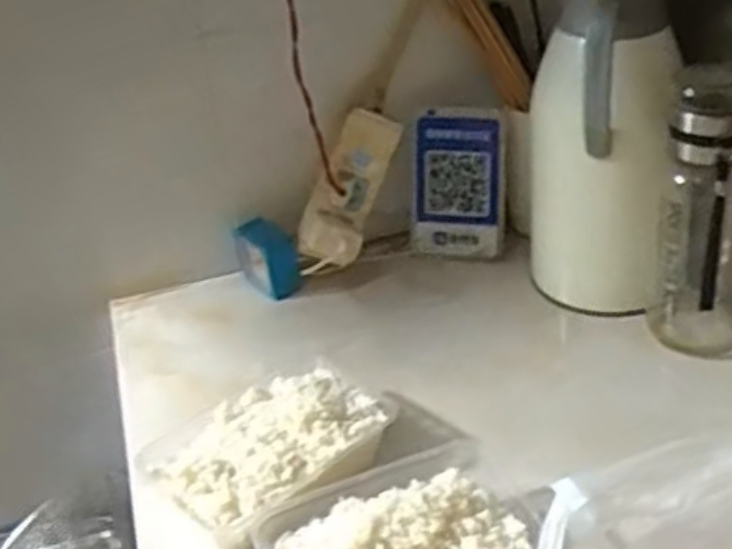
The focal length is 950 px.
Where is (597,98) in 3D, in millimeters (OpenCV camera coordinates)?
(179, -136, 717)

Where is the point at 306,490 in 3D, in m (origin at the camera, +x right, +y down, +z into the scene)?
(-0.038, 0.140, 0.638)

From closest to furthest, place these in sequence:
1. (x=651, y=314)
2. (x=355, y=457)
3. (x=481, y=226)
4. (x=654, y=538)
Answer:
(x=654, y=538) → (x=355, y=457) → (x=651, y=314) → (x=481, y=226)

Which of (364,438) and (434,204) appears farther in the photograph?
(434,204)

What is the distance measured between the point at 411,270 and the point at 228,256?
0.601 ft

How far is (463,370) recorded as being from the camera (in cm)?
80.2

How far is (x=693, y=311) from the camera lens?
785mm

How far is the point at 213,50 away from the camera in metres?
0.859

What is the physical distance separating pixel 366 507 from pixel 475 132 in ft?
1.369

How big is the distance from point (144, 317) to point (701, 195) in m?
0.510

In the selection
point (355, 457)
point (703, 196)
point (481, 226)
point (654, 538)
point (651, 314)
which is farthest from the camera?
point (481, 226)

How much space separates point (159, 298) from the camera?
929 mm

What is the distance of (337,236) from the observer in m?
0.836

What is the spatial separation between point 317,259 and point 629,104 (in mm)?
308

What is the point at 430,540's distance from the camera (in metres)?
0.585

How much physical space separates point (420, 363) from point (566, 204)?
0.184m

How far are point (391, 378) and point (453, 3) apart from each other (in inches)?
13.50

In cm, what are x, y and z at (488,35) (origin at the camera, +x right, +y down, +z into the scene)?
(11.3, -22.2, 86.1)

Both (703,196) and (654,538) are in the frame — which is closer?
(654,538)

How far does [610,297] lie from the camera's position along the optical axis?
824 millimetres

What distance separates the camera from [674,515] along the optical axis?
56.8 cm

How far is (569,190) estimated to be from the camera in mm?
786

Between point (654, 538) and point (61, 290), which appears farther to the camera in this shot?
point (61, 290)
